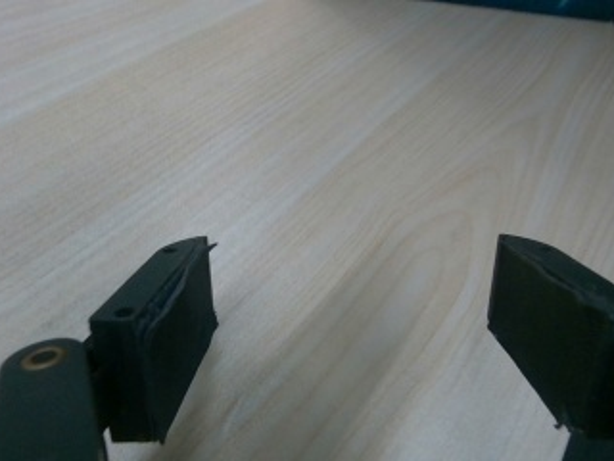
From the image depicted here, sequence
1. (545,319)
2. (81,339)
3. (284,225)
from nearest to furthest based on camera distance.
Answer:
(545,319) → (81,339) → (284,225)

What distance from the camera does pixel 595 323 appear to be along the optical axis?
0.060 meters

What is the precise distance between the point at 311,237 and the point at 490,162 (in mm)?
90

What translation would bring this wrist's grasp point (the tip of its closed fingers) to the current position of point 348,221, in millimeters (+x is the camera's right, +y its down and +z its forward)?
(1, -11, 32)

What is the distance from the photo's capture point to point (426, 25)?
21.2 centimetres

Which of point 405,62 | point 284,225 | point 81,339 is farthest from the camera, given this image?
point 405,62

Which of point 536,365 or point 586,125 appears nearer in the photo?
point 536,365

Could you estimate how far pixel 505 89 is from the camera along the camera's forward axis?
0.662 ft

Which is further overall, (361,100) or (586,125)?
(586,125)

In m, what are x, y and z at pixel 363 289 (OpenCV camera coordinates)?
(0.018, 0.019, 0.134)

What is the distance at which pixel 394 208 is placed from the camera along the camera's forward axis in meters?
0.152

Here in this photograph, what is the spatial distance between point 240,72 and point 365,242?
0.086m

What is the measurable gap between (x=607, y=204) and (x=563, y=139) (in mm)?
37

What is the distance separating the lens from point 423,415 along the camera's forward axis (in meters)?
0.119

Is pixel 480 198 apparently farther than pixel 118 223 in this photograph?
Yes

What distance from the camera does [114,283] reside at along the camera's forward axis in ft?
0.388

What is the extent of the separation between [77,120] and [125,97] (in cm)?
1.8

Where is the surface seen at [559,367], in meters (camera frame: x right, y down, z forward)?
(0.044, 0.024, 0.071)

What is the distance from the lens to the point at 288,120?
0.161 meters

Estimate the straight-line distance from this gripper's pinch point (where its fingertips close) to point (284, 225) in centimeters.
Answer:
3.4

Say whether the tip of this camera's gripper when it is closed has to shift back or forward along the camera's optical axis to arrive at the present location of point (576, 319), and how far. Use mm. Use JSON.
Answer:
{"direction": "back", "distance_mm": 49}

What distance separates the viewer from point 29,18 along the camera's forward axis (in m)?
0.156

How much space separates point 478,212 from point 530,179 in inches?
1.42

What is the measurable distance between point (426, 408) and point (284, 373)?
43 mm

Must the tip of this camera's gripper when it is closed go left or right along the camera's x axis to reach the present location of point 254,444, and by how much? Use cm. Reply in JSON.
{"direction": "left", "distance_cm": 2.7}

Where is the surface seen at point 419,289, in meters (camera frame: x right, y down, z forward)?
(0.038, 0.020, 0.138)

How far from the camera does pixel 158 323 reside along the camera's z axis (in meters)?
0.068
